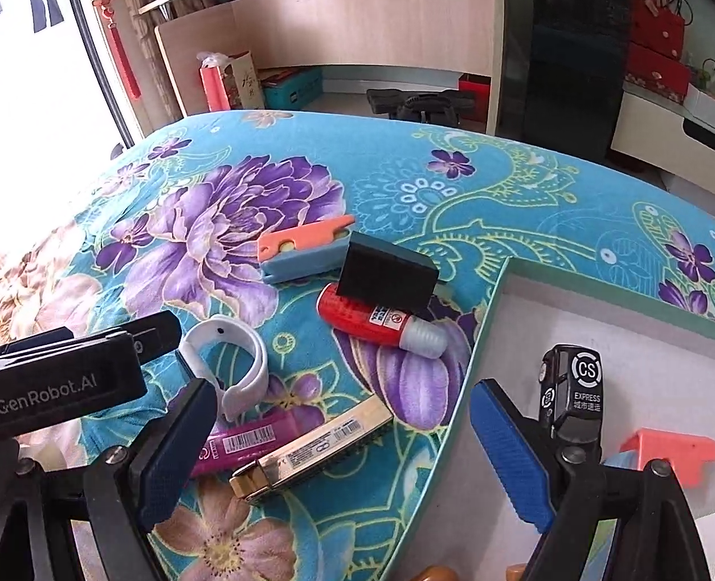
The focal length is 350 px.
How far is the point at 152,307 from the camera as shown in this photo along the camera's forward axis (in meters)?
0.225

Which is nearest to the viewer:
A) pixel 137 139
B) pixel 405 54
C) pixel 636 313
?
pixel 636 313

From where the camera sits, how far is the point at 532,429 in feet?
0.266

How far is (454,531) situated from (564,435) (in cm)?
6.5

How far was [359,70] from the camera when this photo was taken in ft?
4.759

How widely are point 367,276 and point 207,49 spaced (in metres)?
1.569

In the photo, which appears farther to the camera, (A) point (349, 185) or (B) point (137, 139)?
(B) point (137, 139)

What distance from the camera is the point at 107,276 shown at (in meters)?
0.254

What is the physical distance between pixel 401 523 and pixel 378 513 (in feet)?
0.039

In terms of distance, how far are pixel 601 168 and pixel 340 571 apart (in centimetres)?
40.2

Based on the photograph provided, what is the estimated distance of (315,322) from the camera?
0.691 feet

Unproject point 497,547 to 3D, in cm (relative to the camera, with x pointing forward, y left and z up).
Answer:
(11.7, -6.5, -11.5)

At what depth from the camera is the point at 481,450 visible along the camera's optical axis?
15.0cm

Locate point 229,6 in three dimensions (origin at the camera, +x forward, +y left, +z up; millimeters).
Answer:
(1148, 579, 1330)

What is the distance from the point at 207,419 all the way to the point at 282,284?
5.57 inches

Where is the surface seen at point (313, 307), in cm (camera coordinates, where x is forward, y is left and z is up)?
(21.8, 2.8, -1.0)

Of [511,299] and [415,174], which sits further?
[415,174]

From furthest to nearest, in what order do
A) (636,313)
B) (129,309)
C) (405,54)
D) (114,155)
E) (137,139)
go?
(114,155)
(137,139)
(405,54)
(129,309)
(636,313)

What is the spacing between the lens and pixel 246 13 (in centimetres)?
118.8

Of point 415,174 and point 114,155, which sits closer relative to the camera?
point 415,174

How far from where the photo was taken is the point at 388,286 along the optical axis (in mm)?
183

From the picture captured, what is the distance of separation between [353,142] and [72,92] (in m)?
1.642

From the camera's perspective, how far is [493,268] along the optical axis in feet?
0.730
